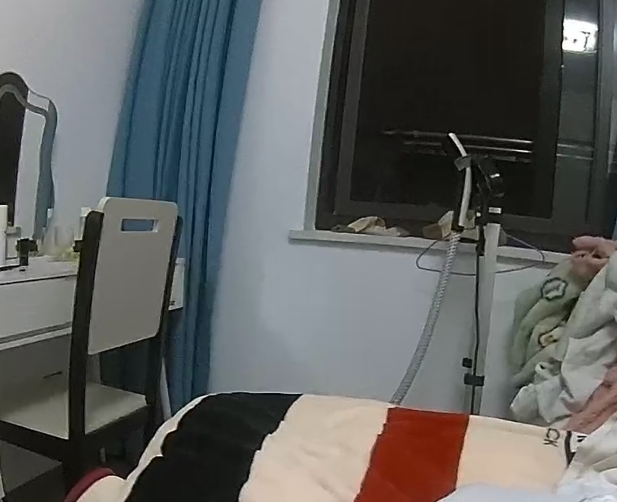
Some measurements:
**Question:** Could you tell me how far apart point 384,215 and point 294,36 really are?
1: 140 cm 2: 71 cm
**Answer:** 2: 71 cm

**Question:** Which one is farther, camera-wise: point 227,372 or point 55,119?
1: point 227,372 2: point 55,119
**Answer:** 1: point 227,372

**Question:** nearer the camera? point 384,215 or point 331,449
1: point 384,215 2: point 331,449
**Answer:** 2: point 331,449

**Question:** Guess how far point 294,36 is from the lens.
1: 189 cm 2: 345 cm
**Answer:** 1: 189 cm

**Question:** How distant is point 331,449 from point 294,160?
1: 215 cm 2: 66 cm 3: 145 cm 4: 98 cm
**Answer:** 3: 145 cm

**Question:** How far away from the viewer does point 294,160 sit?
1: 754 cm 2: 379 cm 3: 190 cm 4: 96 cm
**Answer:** 3: 190 cm

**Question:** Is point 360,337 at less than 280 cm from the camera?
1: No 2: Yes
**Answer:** 2: Yes

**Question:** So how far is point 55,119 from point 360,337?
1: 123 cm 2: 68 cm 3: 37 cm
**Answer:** 1: 123 cm

